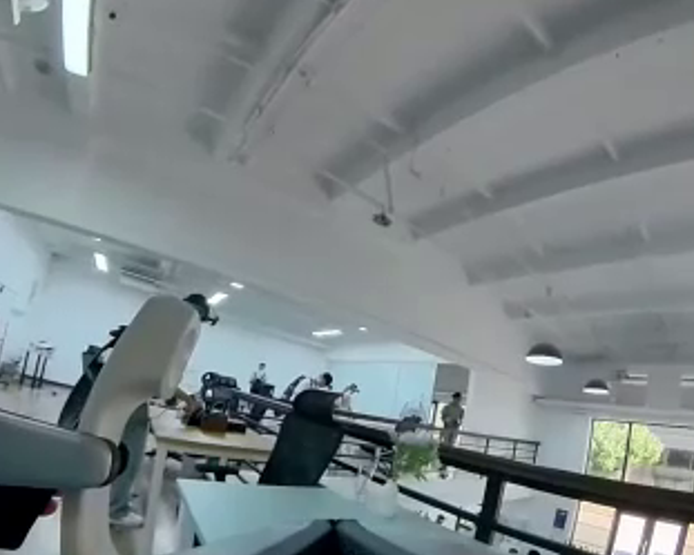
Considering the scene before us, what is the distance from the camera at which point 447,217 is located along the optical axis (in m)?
4.512

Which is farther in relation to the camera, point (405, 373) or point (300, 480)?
point (405, 373)

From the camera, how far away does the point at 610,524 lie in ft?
15.110

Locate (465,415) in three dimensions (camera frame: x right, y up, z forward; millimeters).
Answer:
(2115, -2359, 5375)

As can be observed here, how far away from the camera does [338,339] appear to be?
5989mm

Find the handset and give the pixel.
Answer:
(123, 420)

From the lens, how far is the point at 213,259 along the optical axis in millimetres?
3613

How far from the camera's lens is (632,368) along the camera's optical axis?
5218 millimetres

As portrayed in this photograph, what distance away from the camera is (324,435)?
1.460 meters

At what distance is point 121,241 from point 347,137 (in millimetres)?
2548

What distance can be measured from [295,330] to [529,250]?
3.998 metres

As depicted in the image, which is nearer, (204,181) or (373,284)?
(204,181)

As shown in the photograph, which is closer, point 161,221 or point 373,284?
point 161,221

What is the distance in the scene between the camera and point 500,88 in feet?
8.189

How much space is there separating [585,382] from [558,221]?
3761 millimetres

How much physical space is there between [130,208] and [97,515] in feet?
12.620

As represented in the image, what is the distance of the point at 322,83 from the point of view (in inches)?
113.58

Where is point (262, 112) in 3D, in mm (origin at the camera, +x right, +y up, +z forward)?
(-734, 1493, 2924)
